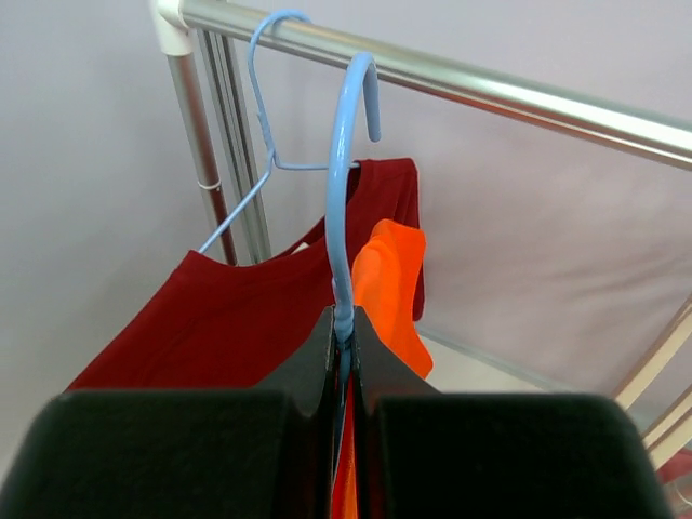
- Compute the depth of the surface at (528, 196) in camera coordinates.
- About 49 cm.
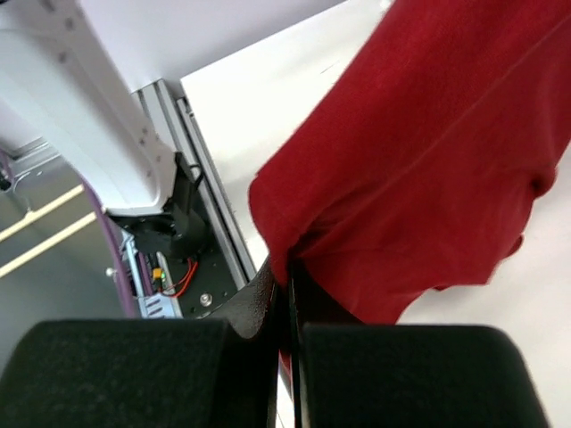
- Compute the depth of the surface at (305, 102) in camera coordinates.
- About 51 cm.
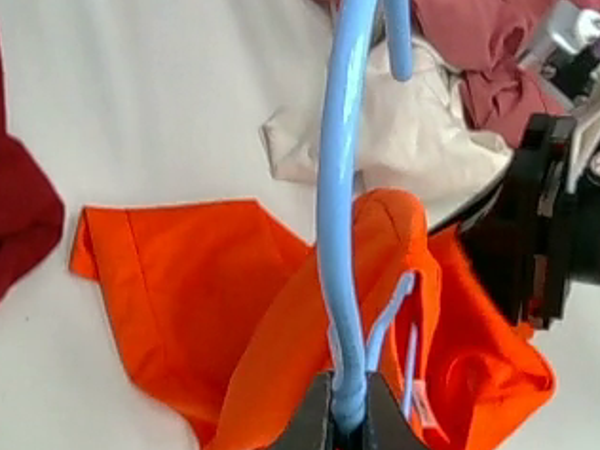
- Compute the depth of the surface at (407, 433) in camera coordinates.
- About 10 cm.
